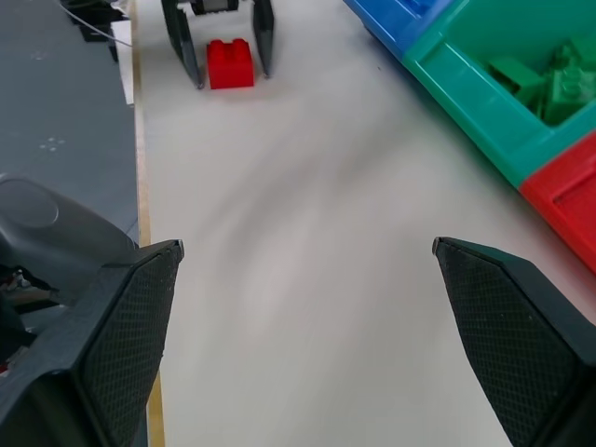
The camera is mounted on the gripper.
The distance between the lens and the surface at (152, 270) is 0.081m.
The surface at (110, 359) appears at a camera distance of 0.061m.
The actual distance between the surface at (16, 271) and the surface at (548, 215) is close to 0.445m.
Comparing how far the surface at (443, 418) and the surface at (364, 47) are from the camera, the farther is the surface at (364, 47).
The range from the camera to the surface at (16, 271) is 0.365m.
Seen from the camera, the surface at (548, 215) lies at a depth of 0.175m.
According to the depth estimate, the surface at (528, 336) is 0.065m from the camera.
